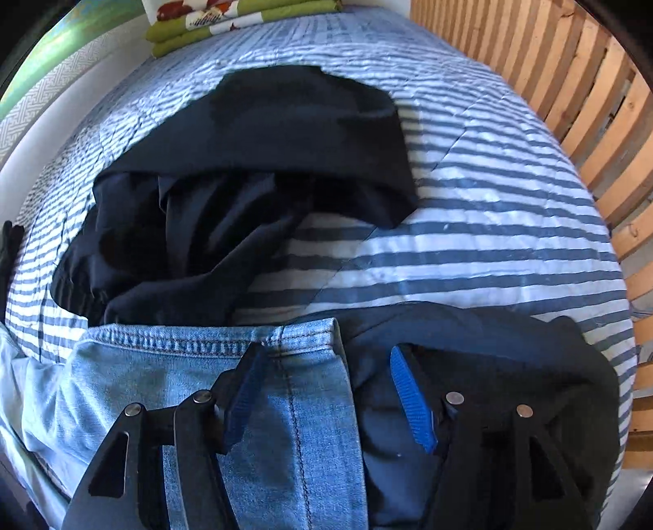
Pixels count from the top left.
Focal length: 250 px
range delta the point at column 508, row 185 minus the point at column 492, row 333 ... 6 centimeters
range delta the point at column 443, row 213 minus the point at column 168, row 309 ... 5 centimeters
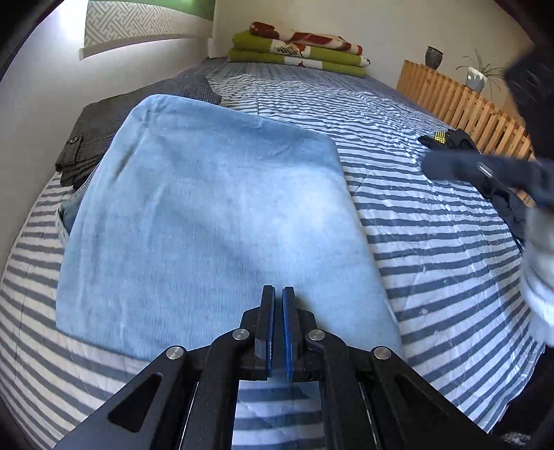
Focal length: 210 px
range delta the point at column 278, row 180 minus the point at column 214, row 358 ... 12 centimeters
